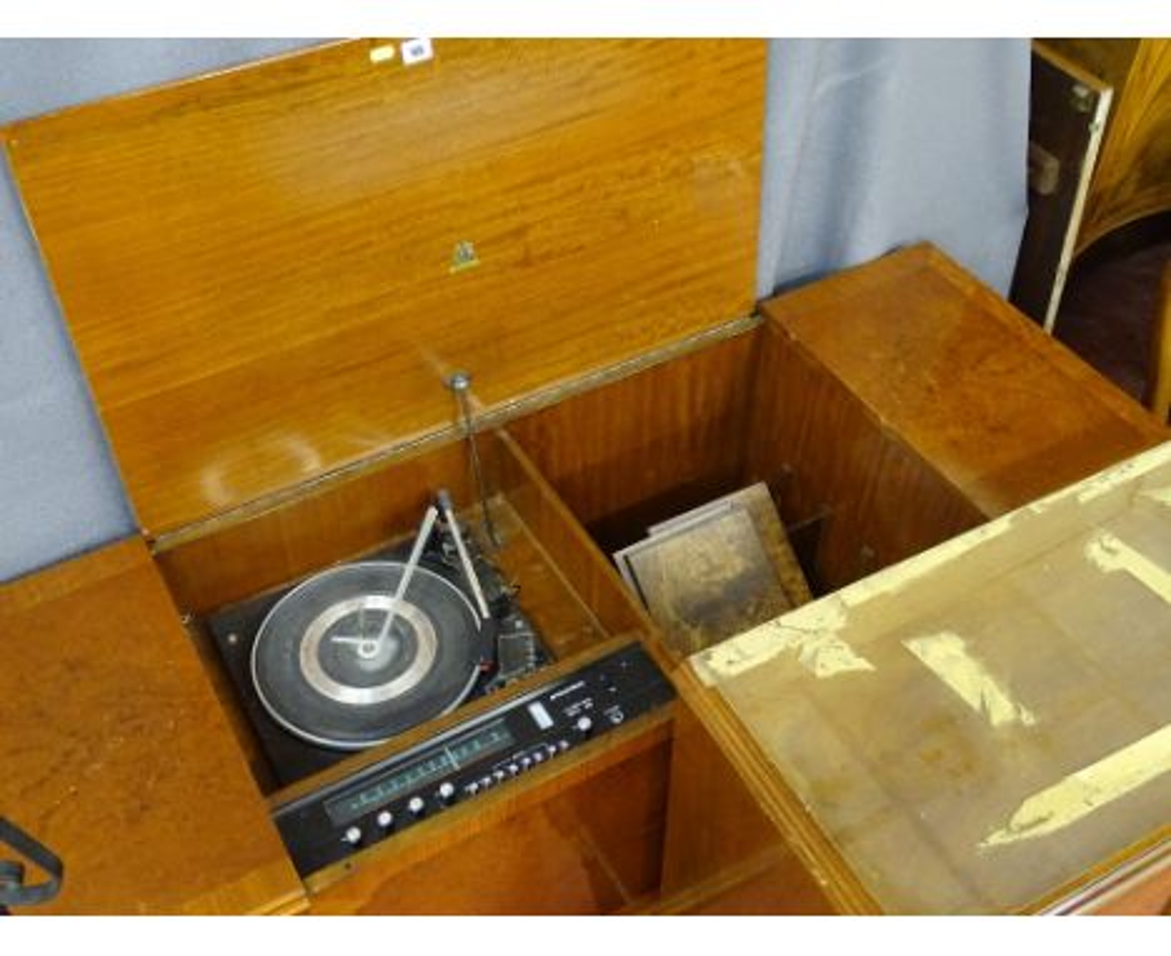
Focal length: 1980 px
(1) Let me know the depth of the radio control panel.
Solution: 7.0 feet.
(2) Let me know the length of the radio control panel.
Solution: 1.4 feet.
